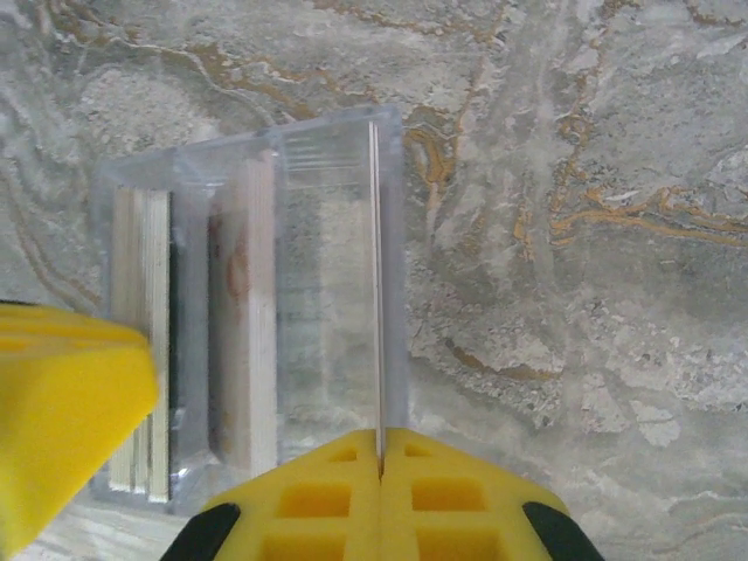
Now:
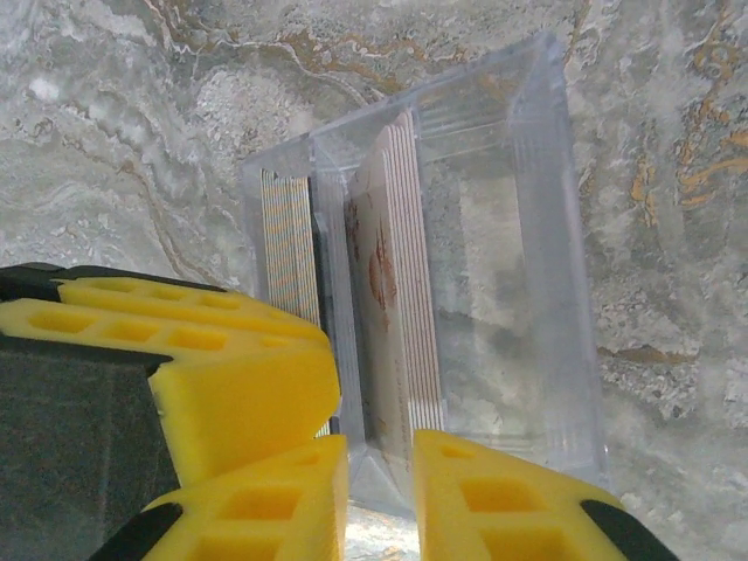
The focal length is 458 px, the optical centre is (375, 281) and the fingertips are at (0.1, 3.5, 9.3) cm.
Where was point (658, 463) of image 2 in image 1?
[531, 467]
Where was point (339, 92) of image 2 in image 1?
[248, 111]
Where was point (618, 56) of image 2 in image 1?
[505, 115]
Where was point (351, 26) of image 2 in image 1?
[264, 48]
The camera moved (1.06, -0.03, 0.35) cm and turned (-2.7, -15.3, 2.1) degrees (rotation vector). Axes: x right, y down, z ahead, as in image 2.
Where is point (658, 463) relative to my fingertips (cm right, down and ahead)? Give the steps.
In image 1: (531, 467)
Lens distortion: small
Corrected for the turn = (531, 467) rotated by (2.7, 15.3, -2.1) degrees = (688, 458)
Shift in x = 688 − 658 = 30 px
Pixels from centre = 688 − 375 = 313 px
Depth = (focal length × move right − pixels from centre × move ahead) / shift = (458 × 1.06 − 313 × 0.35) / 30 = (485.48 − 109.55) / 30 = 375.93 / 30 = 12.5 cm
Right of the camera = (x − centre x) × depth / focal length = (658 − 375) × 12.5 / 458 = 7.7 cm
Down from the camera = (y − centre y) × depth / focal length = (463 − 281) × 12.5 / 458 = 5.0 cm
Offset = (right, down, depth) − fingertips = (7.7, 5.0, 12.5) − (0.1, 3.5, 9.3) = (7.6, 1.5, 3.2) cm
Between the fingers? no
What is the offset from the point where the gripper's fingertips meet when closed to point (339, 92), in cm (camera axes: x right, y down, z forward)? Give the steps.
In image 1: (248, 111)
Lens distortion: small
Corrected for the turn = (248, 111) rotated by (2.7, 15.3, -2.1) degrees = (366, 96)
Shift in x = 366 − 339 = 27 px
Pixels from centre = 366 − 375 = -9 px
Depth = (focal length × move right − pixels from centre × move ahead) / shift = (458 × 1.06 − (-9) × 0.35) / 27 = (485.48 − (-3.15)) / 27 = 488.63 / 27 = 18.1 cm
Right of the camera = (x − centre x) × depth / focal length = (339 − 375) × 18.1 / 458 = -1.4 cm
Down from the camera = (y − centre y) × depth / focal length = (92 − 281) × 18.1 / 458 = -7.5 cm
Offset = (right, down, depth) − fingertips = (-1.4, -7.5, 18.1) − (0.1, 3.5, 9.3) = (-1.5, -11.0, 8.8) cm
Between the fingers? no
